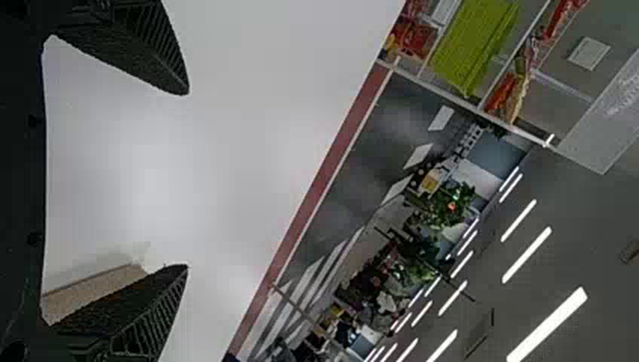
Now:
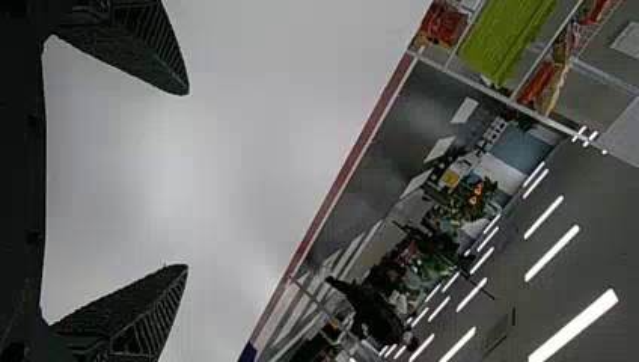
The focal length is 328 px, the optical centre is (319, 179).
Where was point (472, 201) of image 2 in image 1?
[451, 206]
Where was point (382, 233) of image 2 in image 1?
[364, 239]
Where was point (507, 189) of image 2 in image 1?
[483, 193]
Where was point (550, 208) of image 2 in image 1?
[525, 212]
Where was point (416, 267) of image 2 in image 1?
[399, 273]
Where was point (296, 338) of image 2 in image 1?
[279, 349]
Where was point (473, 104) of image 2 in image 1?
[450, 112]
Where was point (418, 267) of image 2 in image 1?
[400, 273]
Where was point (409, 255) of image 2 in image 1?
[391, 261]
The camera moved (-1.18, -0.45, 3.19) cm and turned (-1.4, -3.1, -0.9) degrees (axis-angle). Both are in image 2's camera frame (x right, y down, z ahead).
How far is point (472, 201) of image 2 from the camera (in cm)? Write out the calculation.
Same point in image 1: (451, 206)
Lens distortion: small
Corrected for the turn = (451, 206) rotated by (1.4, 3.1, 0.9) degrees = (471, 201)
Shift in x = 471 − 472 = -1 px, too small to triangulate
Estimated depth ≈ 839.4 cm
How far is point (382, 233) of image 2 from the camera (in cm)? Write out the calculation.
Same point in image 1: (364, 239)
Lens distortion: small
Corrected for the turn = (364, 239) rotated by (1.4, 3.1, 0.9) degrees = (381, 232)
Shift in x = 381 − 382 = -1 px, too small to triangulate
Estimated depth ≈ 714.3 cm
